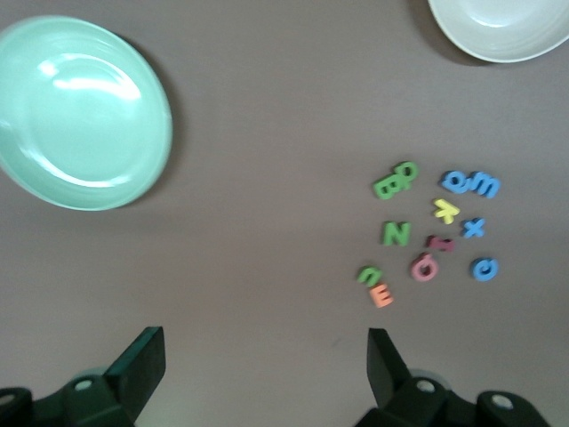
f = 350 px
The range from the camera to pixel (349, 244) is 45.2 centimetres.
The range from the camera to pixel (390, 218) is 44.4 centimetres.
The range from the camera to pixel (504, 385) is 53.3 centimetres.
The range from the camera to pixel (60, 148) is 39.4 centimetres.
The range from the camera to pixel (212, 197) is 42.4 centimetres.
The range from the camera to pixel (164, 210) is 42.6 centimetres.
The photo places pixel (269, 96) at a depth of 39.4 centimetres.
The segment joining pixel (60, 148) and pixel (390, 218) has a length of 40.7 centimetres.
